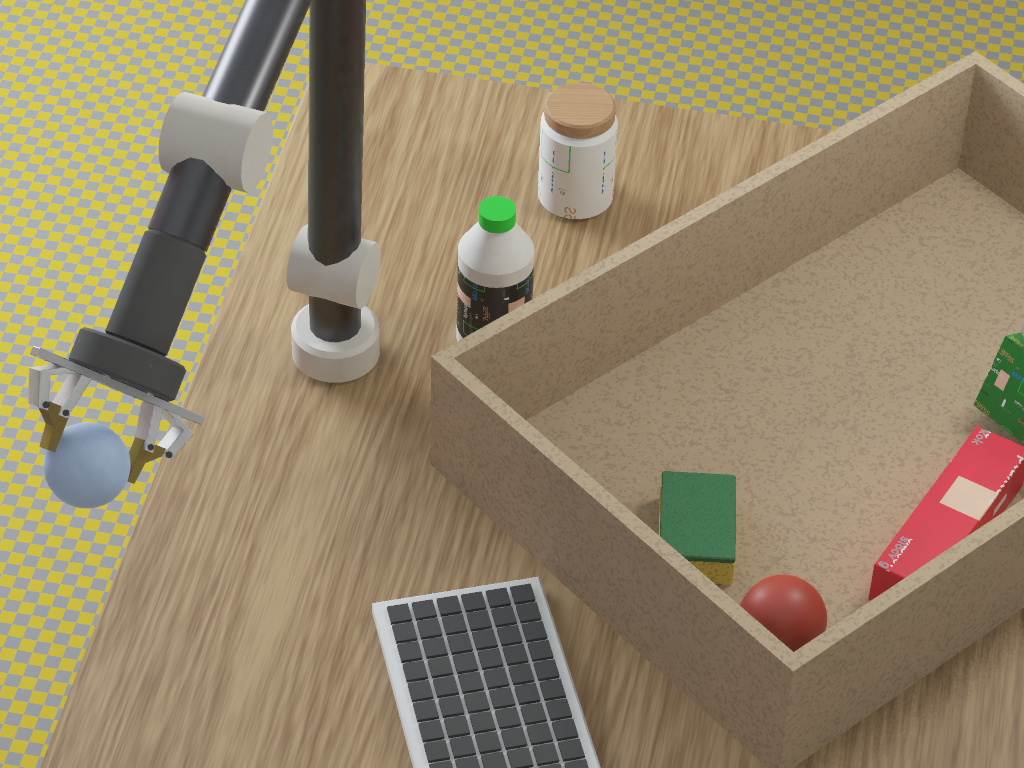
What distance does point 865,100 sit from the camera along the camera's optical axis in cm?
375.1

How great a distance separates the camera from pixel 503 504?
7.618 feet

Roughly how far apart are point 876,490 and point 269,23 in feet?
2.138

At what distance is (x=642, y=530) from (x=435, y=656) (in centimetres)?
18.5

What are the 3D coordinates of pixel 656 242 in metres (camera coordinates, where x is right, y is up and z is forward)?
(0.115, 0.113, 2.403)

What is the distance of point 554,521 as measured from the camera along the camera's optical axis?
2269 millimetres

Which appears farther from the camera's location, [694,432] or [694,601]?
[694,432]

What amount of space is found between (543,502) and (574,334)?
184 mm

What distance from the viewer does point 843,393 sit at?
2453mm

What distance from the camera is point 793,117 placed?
372.4 cm

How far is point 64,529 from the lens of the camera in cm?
321.0

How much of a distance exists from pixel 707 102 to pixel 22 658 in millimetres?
1175

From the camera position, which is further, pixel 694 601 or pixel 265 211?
pixel 265 211

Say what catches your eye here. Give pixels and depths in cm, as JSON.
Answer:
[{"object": "sponge", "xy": [701, 520], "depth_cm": 230.7}, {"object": "ball", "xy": [87, 466], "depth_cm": 195.5}]

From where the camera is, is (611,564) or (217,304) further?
(217,304)

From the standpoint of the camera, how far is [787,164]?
247.4cm

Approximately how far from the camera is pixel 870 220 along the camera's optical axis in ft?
8.543

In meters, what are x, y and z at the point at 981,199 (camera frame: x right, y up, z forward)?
(0.409, 0.161, 2.627)
